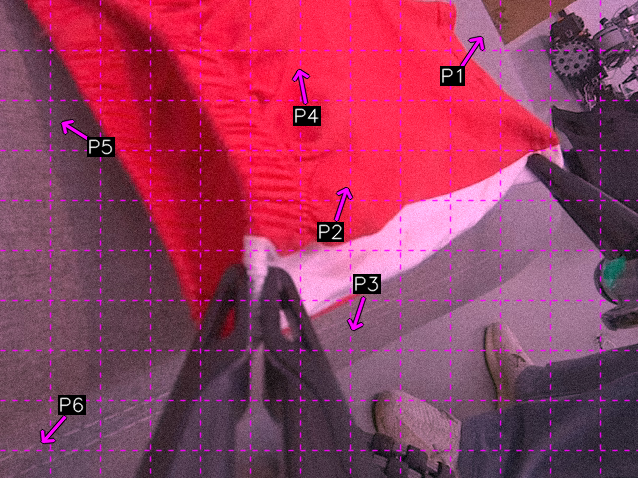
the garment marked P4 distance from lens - 205 millimetres
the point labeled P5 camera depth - 127 millimetres
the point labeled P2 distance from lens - 175 millimetres
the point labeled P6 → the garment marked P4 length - 171 millimetres
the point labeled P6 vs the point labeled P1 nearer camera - the point labeled P6
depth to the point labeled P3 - 245 millimetres
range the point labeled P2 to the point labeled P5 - 98 millimetres
